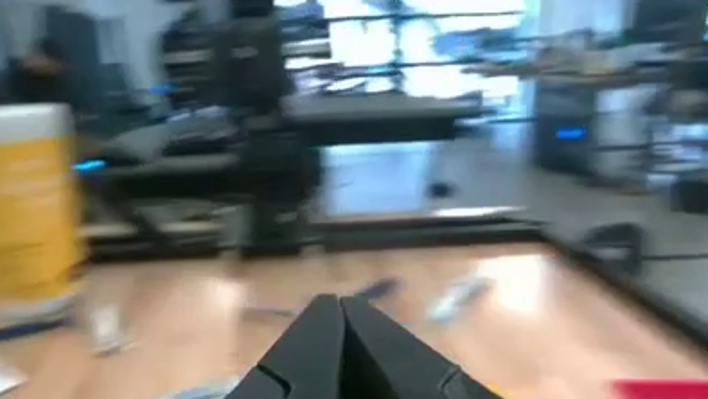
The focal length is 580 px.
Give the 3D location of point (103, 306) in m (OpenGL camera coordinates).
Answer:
(-0.271, -0.116, -0.600)

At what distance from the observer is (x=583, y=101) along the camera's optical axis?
15.725 ft

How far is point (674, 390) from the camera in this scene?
1.191 ft

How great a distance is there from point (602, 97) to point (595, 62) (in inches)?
11.09

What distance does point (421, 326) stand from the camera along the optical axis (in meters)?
0.559

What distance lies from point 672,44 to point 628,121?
0.608m

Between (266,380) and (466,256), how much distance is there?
0.702 metres

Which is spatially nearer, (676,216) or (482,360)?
(482,360)

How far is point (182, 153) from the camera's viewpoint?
1147 mm

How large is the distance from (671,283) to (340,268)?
2.672 m

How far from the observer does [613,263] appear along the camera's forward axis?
26.91 inches

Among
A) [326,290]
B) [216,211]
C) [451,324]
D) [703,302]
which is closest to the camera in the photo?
[451,324]

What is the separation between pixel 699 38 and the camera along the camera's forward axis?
14.625 feet

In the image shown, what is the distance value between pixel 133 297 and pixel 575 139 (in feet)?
15.459

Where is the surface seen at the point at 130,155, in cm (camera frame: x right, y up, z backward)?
(-42.7, 8.4, -107.0)

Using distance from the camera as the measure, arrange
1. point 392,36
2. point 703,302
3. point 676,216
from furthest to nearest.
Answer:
point 392,36 > point 676,216 > point 703,302

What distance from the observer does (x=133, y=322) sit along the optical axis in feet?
1.843

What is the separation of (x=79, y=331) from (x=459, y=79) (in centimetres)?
470.0

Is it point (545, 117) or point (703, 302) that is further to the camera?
point (545, 117)

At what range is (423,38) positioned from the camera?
15.994ft

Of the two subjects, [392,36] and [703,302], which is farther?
[392,36]

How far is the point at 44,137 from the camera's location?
554 mm

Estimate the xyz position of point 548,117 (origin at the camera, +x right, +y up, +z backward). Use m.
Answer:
(1.551, 0.654, -4.899)
